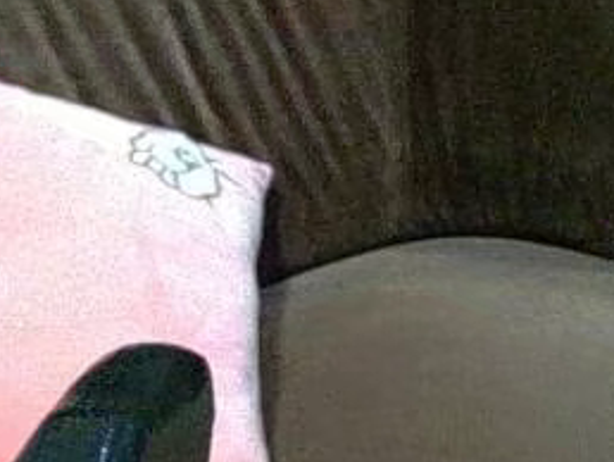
From where the picture was taken, the point at x=134, y=320 is about 601 mm away.
distance from the point at x=517, y=34 to the point at x=512, y=451 is roughly 351 mm
Of the point at x=15, y=367 and the point at x=531, y=13, the one sitting further away is the point at x=531, y=13.
